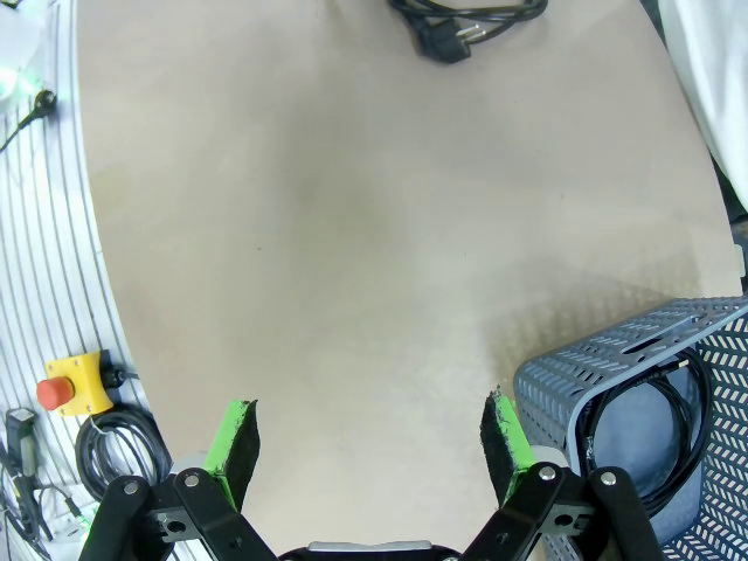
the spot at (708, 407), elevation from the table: 2.5 cm
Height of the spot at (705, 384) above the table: 2.2 cm
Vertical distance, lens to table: 32.8 cm
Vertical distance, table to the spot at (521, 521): 25.7 cm
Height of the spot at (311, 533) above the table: 0.0 cm
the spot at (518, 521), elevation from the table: 25.7 cm
